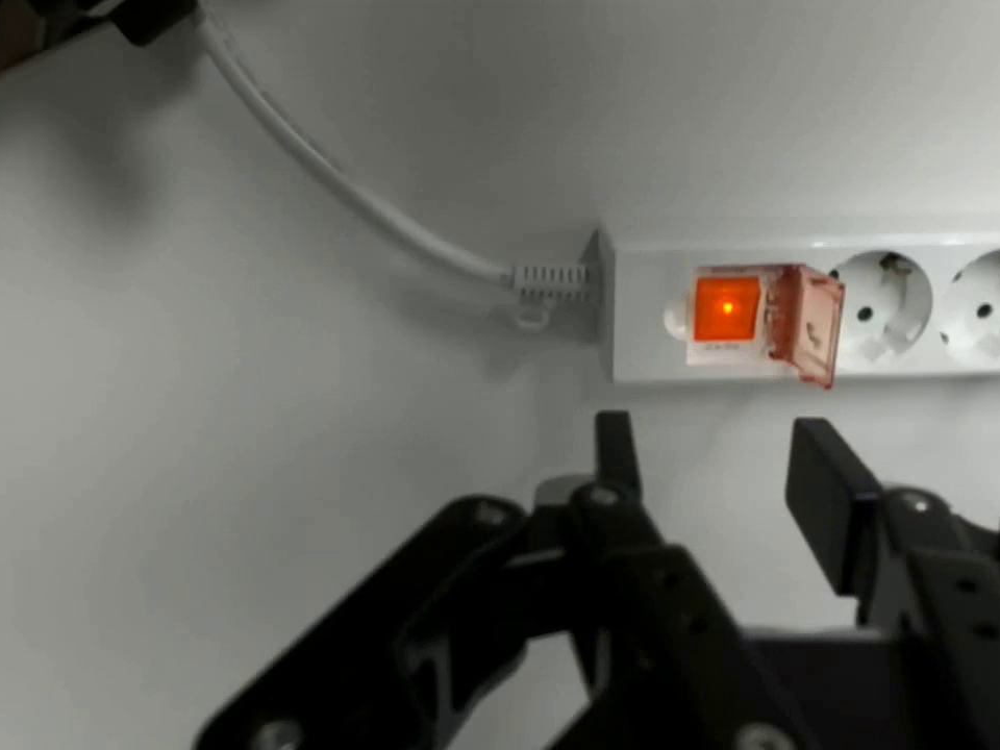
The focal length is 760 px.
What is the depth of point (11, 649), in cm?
32.8
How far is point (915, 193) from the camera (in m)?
0.28
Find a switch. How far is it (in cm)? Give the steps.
Location: (726, 310)
Opposite edges: (726, 276), (726, 342)
Size in pixels = 342 - 276 = 66 px
Actual size ≈ 2.2 cm
Distance = focal length * actual size / size in pixels = 760 * 2.2 / 66 = 25.3 cm
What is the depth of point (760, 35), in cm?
25.8
